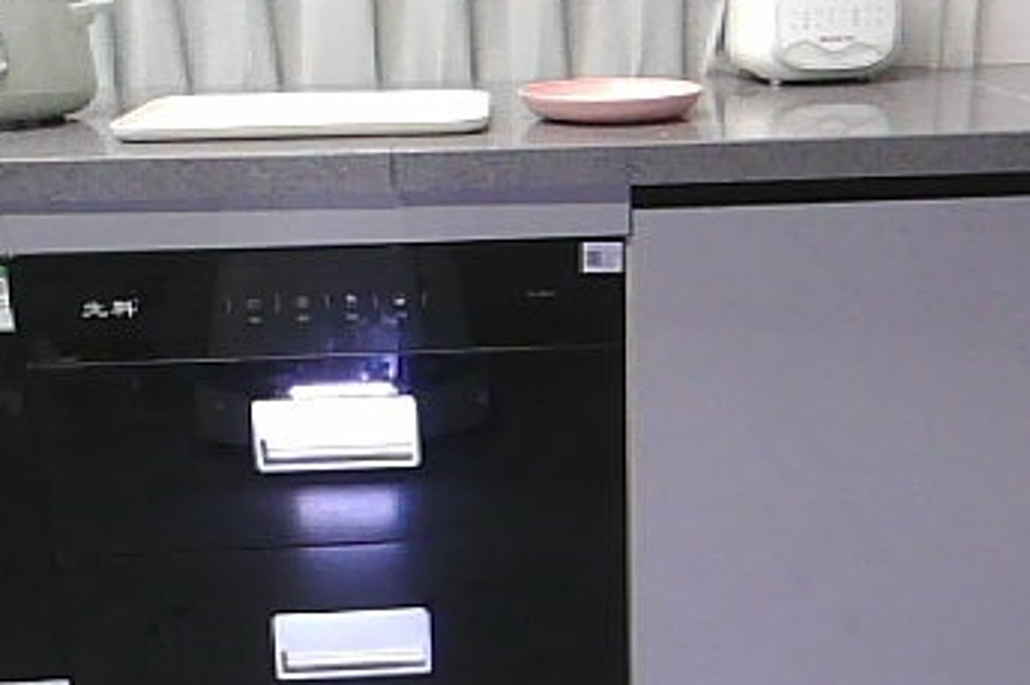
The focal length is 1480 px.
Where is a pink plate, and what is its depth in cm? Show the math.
Pixel: (582, 100)
Edge pixels: (525, 101), (696, 101)
Apparent size = 696 - 525 = 171 px
Real size ~ 17.6 cm
Distance from the camera = focal length * real size / apparent size = 1480 * 17.6 / 171 = 152.3 cm
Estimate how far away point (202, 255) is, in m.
1.415
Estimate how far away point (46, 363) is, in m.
1.442
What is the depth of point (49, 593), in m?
1.526
